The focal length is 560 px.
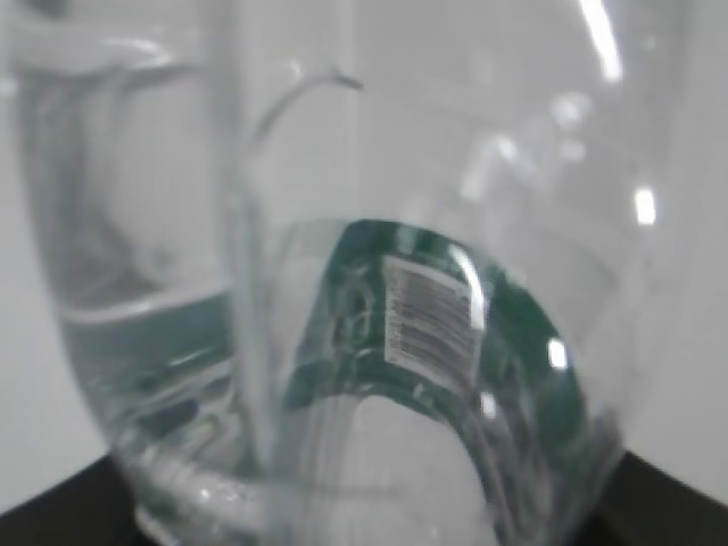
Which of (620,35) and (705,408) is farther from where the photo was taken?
(620,35)

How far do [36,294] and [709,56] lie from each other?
0.40 m

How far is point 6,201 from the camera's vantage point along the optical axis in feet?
0.92

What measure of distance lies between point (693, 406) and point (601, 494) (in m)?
0.26

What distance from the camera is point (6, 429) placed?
0.28m

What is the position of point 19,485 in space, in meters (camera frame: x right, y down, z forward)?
(-0.178, 0.120, 0.288)

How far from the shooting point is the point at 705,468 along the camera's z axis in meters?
0.27

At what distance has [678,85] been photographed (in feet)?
1.06

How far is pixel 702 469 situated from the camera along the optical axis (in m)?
0.27

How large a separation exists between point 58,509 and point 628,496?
6.7cm

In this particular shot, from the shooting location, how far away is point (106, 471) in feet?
0.25

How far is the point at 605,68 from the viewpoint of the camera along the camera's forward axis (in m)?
0.33

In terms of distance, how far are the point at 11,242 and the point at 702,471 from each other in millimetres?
358

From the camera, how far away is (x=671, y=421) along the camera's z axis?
282mm

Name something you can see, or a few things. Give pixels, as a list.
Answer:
- bottle (375, 274)

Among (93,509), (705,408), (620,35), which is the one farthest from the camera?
(620,35)

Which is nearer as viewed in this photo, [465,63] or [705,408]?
[705,408]

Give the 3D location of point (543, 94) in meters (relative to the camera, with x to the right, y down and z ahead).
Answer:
(0.105, -0.094, 0.335)
